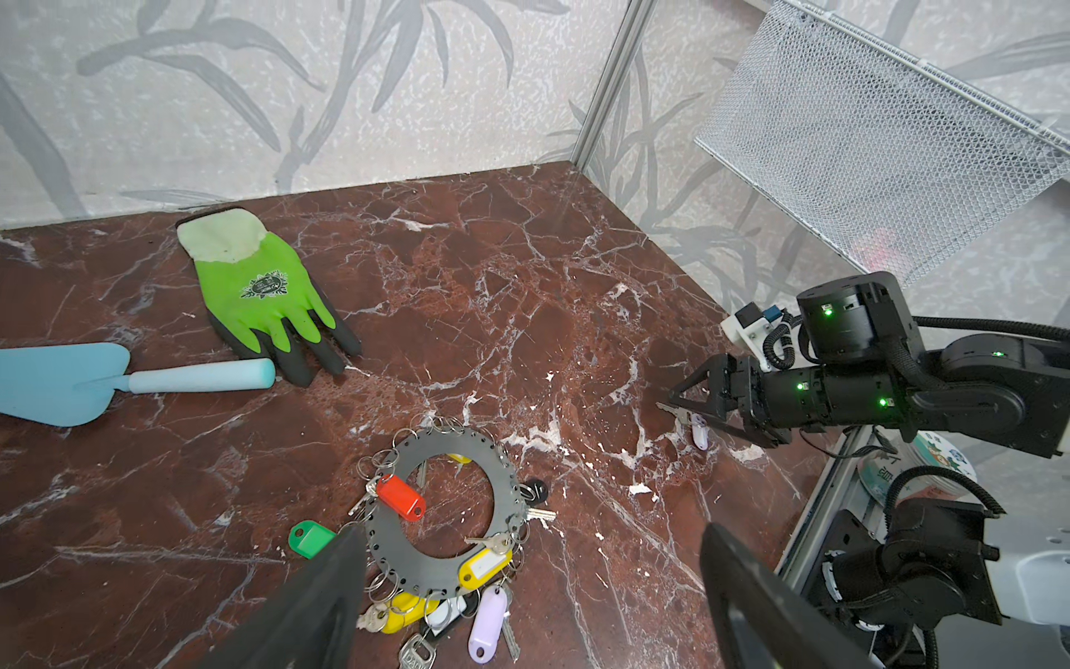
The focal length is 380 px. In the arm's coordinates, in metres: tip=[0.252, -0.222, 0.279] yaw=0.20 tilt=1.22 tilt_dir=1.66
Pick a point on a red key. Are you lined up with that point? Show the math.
Red key: pixel (395, 493)
Where the gripper would land if it went straight down: (420, 649)
Gap right in the picture: about -0.041 m
Gap up in the picture: about 0.100 m
Picture right, in the arm's axes = (cos(yaw), sin(yaw)) = (cos(0.20), sin(0.20)) = (0.980, 0.199)
Picture up, in the arm's axes = (-sin(yaw), cos(yaw)) = (-0.199, 0.980)
Move = gap right * picture right + gap up * picture up = -0.041 * (0.980, 0.199) + 0.100 * (-0.199, 0.980) = (-0.060, 0.090) m
New position = tip + move = (0.252, -0.222) + (-0.060, 0.090) = (0.192, -0.132) m
Length of the move = sqrt((-0.060)^2 + 0.090^2) = 0.108 m
Lined up (within 0.02 m)? 0.108 >= 0.02, so no
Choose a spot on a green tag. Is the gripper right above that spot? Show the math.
Green tag: pixel (310, 535)
Where the gripper would land if it went straight down: (420, 649)
Gap right in the picture: about -0.100 m
Gap up in the picture: about 0.065 m
Picture right, in the arm's axes = (cos(yaw), sin(yaw)) = (cos(0.20), sin(0.20)) = (0.980, 0.199)
Picture up, in the arm's axes = (-sin(yaw), cos(yaw)) = (-0.199, 0.980)
Move = gap right * picture right + gap up * picture up = -0.100 * (0.980, 0.199) + 0.065 * (-0.199, 0.980) = (-0.111, 0.044) m
New position = tip + move = (0.252, -0.222) + (-0.111, 0.044) = (0.141, -0.178) m
Length of the move = sqrt((-0.111)^2 + 0.044^2) = 0.119 m
Lined up (within 0.02 m)? 0.119 >= 0.02, so no
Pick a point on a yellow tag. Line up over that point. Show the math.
Yellow tag: pixel (485, 565)
Where the gripper would land if it went straight down: (420, 649)
Gap right in the picture: about 0.043 m
Gap up in the picture: about 0.051 m
Picture right, in the arm's axes = (cos(yaw), sin(yaw)) = (cos(0.20), sin(0.20)) = (0.980, 0.199)
Picture up, in the arm's axes = (-sin(yaw), cos(yaw)) = (-0.199, 0.980)
Move = gap right * picture right + gap up * picture up = 0.043 * (0.980, 0.199) + 0.051 * (-0.199, 0.980) = (0.032, 0.059) m
New position = tip + move = (0.252, -0.222) + (0.032, 0.059) = (0.284, -0.163) m
Length of the move = sqrt(0.032^2 + 0.059^2) = 0.067 m
Lined up to begin with (within 0.02 m)? 0.067 >= 0.02, so no
